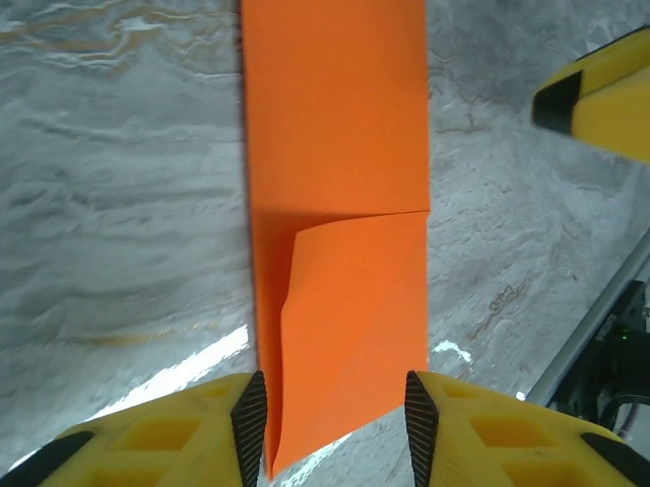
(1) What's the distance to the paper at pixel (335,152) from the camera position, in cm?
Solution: 15.4 centimetres
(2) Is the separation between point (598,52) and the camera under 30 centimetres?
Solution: yes
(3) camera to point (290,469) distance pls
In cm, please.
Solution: 15.3 centimetres
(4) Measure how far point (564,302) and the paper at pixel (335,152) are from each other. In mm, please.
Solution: 250 millimetres
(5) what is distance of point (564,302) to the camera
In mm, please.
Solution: 308 millimetres
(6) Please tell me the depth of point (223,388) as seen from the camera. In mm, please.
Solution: 80 millimetres
